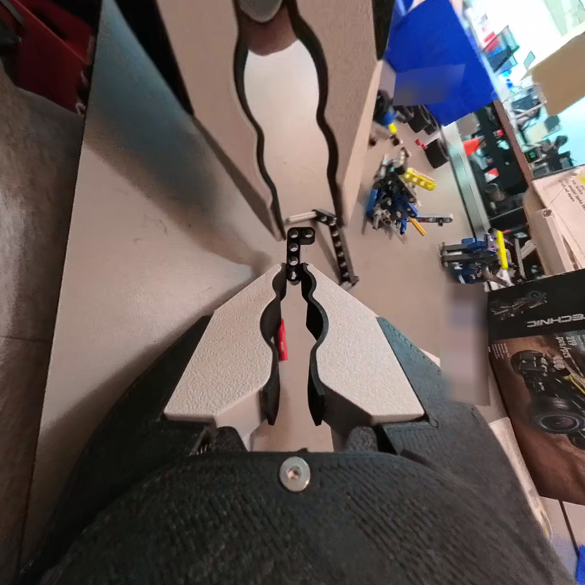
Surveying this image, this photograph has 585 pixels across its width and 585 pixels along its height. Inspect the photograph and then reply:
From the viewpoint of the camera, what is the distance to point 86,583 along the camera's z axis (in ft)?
0.127

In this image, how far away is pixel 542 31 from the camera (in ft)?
13.560

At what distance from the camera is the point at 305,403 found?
0.502 feet

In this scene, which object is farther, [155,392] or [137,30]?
[137,30]

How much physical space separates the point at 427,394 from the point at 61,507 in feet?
0.265

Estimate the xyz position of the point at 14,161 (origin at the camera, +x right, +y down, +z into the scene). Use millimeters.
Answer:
(-155, -73, 148)

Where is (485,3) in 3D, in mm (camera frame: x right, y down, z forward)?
(3103, -4626, 4159)

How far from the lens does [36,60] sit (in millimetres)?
589

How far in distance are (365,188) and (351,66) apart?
190 millimetres

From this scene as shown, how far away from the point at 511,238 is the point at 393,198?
0.218 m

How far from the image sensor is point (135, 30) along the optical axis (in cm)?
9.0

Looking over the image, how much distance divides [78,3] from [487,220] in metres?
0.765

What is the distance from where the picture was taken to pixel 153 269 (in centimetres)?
12.0

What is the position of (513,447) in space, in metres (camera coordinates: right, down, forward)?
(0.273, 0.190, 0.325)

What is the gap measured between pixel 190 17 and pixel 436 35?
1.718ft

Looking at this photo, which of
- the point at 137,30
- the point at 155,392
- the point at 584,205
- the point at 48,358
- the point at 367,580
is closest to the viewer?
the point at 367,580

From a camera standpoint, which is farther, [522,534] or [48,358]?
[48,358]

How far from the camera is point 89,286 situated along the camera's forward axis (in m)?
0.104

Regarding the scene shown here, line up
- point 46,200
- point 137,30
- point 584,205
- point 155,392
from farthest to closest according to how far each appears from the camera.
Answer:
1. point 584,205
2. point 46,200
3. point 137,30
4. point 155,392

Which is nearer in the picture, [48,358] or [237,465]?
[237,465]

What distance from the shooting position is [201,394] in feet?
0.225

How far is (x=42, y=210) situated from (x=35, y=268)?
37 millimetres

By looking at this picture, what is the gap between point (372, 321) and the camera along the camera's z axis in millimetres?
93
